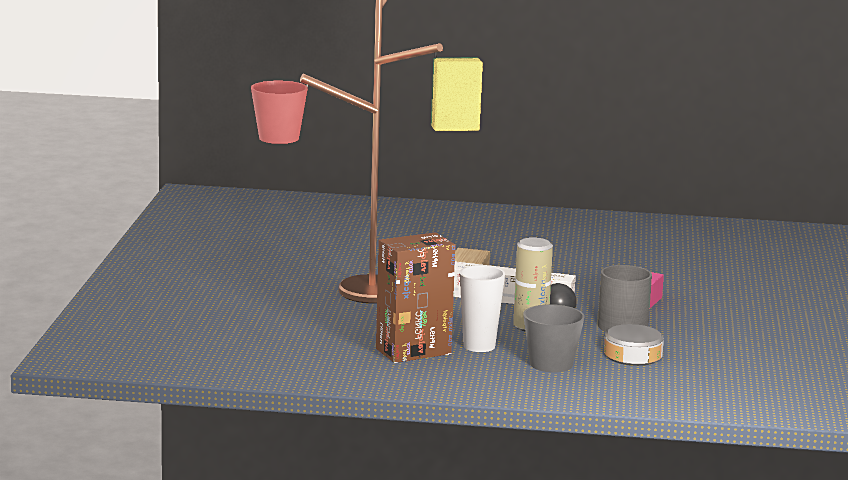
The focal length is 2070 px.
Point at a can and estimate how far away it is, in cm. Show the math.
Pixel: (532, 276)
Opposite edges: (515, 284), (550, 285)
Size in the image = sqrt((550 - 515)^2 + (285 - 284)^2) = 35 px
True size: about 5.2 cm
Depth = focal length * true size / size in the image = 2070 * 5.2 / 35 = 307.5 cm
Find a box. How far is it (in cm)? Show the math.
Pixel: (415, 297)
Opposite edges: (413, 359), (417, 235)
Size in the image = sqrt((417 - 413)^2 + (359 - 235)^2) = 124 px
True size: about 17.9 cm
Depth = focal length * true size / size in the image = 2070 * 17.9 / 124 = 298.8 cm
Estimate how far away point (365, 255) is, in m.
3.40
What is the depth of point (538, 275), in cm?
305.5
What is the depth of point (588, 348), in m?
3.03
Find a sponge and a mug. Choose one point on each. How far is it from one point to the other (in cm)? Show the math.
Sponge: pixel (456, 93), depth: about 301.1 cm
Mug: pixel (624, 296), depth: about 306.7 cm
Difference across the image: about 38.9 cm
Depth difference = 306.7 - 301.1 = 5.6 cm
Straight-line distance = sqrt(difference across the image^2 + depth difference^2) = sqrt(38.9^2 + 5.6^2) = 39.3 cm
